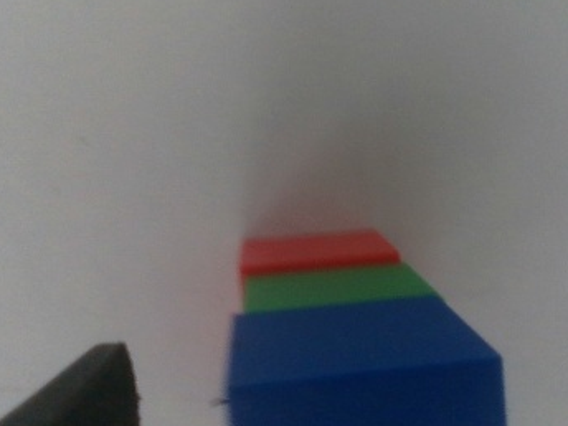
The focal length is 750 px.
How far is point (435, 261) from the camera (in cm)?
27.4
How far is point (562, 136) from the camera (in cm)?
27.7
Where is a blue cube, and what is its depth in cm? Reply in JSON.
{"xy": [367, 382], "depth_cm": 16.3}
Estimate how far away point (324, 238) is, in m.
0.266
